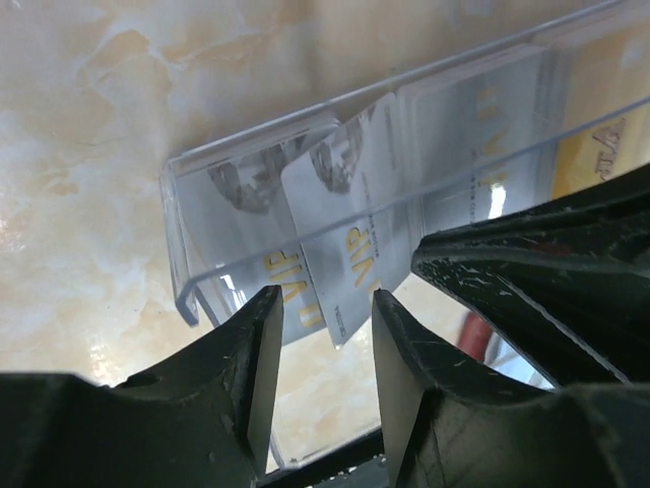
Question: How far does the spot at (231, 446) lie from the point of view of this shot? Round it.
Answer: It's about 7 centimetres away.

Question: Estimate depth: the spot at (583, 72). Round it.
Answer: It's roughly 16 centimetres from the lens.

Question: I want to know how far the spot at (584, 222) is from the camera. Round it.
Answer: 12 centimetres from the camera.

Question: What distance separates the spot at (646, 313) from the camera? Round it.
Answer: Roughly 11 centimetres.

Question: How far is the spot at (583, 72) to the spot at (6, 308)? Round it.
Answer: Around 22 centimetres.

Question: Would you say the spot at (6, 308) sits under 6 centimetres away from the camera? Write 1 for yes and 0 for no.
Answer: 0

